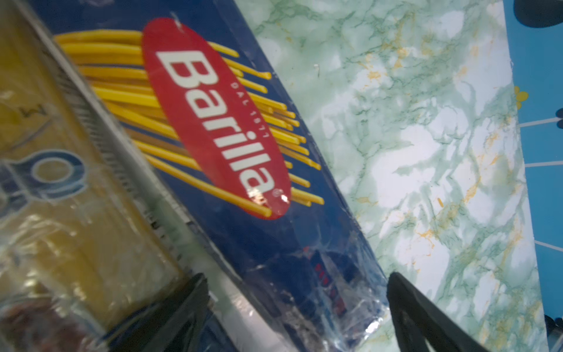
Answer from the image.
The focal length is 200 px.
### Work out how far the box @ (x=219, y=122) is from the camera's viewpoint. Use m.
It's roughly 0.077 m from the lens.

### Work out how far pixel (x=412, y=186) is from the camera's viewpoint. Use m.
It's roughly 0.175 m from the lens.

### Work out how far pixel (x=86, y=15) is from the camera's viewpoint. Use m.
It's roughly 0.066 m from the lens.

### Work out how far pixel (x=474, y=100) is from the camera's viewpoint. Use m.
It's roughly 0.213 m from the lens.

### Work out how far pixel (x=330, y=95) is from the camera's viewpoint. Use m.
It's roughly 0.145 m from the lens.

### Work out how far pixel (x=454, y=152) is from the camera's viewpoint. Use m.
It's roughly 0.199 m from the lens.

